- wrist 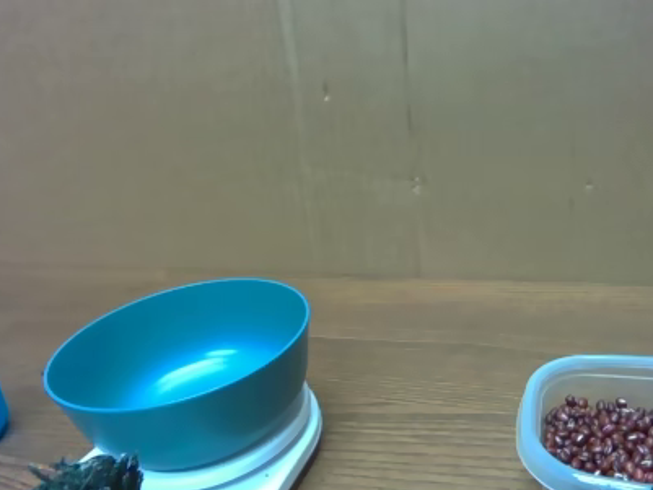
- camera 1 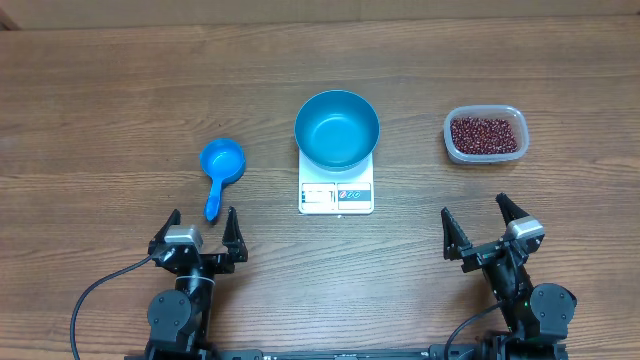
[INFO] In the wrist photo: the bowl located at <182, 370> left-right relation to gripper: left
